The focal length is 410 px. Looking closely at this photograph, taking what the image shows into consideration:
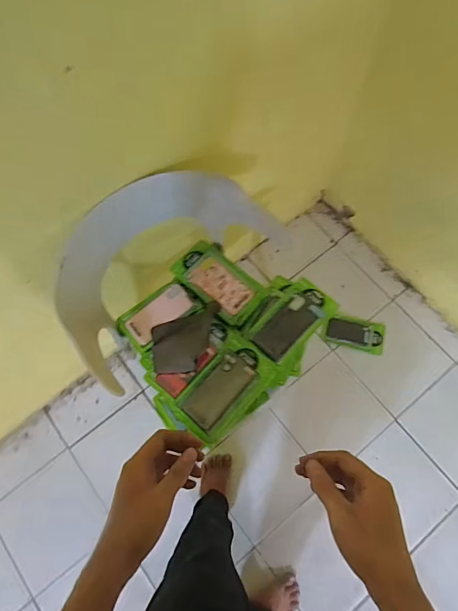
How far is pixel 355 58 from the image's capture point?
1.135 m

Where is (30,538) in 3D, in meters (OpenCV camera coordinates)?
(-0.597, 0.701, 1.228)

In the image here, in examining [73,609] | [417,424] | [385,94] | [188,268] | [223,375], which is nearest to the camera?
[73,609]

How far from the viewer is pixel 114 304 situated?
1048 millimetres

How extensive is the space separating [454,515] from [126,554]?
1226 millimetres

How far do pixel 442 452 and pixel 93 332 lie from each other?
44.31 inches

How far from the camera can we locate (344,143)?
1330 mm

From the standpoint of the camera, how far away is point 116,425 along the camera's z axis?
134.5 cm

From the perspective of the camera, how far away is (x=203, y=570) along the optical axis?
2.308ft

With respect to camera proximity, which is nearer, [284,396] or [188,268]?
[188,268]

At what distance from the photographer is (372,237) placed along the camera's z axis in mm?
1492

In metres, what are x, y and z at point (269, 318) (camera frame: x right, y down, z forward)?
(0.095, 0.030, 0.942)

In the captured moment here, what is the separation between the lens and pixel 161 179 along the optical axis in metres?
0.862

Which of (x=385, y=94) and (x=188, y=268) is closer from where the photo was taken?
(x=188, y=268)

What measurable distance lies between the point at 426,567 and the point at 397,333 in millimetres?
699

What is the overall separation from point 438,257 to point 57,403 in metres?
1.325

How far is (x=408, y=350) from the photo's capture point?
1377 millimetres

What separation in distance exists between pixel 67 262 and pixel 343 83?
0.965 metres

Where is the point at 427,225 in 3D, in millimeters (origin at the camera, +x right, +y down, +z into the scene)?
(629, -253, 1291)

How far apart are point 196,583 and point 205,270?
2.024ft

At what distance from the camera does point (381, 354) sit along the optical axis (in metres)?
1.383

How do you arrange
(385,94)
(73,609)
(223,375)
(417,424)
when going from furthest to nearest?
(417,424)
(385,94)
(223,375)
(73,609)

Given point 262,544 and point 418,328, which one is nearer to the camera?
point 262,544
